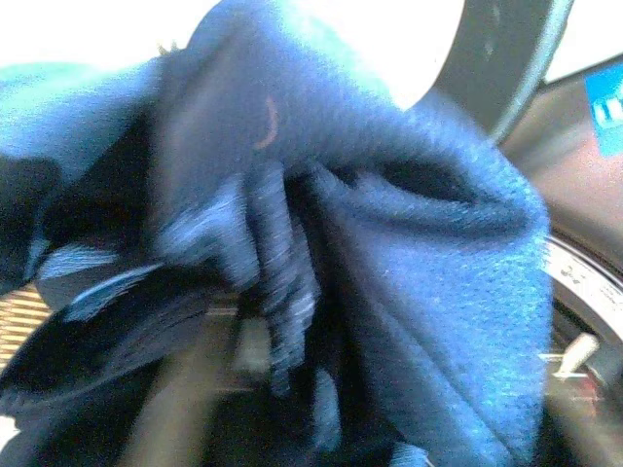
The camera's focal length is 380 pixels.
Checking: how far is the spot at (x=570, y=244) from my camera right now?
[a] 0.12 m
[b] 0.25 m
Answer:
b
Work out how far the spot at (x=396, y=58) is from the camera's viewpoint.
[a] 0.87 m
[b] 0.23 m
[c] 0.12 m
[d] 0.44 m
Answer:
b
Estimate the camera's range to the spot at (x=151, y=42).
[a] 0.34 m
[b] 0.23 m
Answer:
b
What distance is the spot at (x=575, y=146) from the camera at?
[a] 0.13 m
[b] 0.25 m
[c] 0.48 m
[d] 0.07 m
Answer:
b
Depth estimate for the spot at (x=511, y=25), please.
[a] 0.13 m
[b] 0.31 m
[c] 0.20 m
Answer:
c
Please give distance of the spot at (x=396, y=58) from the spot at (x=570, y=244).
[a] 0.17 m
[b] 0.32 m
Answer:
a
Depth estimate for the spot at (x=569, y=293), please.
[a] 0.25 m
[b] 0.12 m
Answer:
a
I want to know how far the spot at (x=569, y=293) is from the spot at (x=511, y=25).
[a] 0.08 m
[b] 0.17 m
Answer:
b
